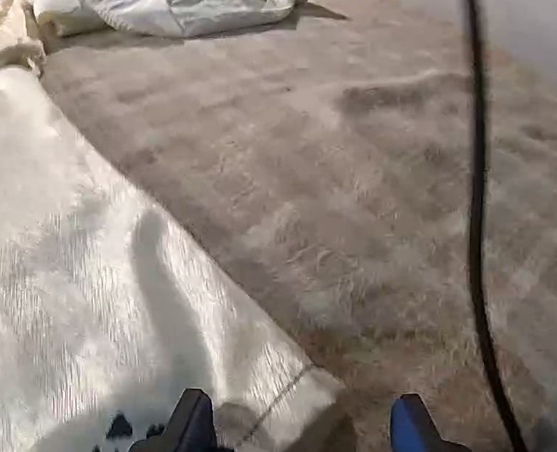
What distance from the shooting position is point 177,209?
0.587 feet

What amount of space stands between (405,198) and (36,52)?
26.5 centimetres

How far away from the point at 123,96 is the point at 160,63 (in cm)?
4.9

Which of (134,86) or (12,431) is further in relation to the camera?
(134,86)

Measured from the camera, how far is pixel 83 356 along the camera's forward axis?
0.126 meters

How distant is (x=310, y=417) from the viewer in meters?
0.110

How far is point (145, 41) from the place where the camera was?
0.304 meters

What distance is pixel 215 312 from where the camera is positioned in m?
0.133

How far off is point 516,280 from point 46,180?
21.2 centimetres

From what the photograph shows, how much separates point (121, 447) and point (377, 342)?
3.47 inches

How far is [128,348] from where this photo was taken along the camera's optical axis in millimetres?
130

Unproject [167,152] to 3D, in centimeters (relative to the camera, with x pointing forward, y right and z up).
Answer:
(20.6, -5.2, 3.5)

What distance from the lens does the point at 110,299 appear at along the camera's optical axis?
0.140 meters

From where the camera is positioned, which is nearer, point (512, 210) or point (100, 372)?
point (100, 372)

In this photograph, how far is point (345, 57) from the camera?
31.6 centimetres

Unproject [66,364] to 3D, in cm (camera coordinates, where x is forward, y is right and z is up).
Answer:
(12.3, -6.6, -4.1)

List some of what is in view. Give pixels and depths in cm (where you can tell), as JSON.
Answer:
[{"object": "cream blanket", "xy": [18, 266], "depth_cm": 14.9}, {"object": "beige plaid bedcover", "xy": [369, 178], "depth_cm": 20.9}, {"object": "black cable", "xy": [475, 178]}]

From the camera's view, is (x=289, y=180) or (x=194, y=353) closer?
(x=194, y=353)
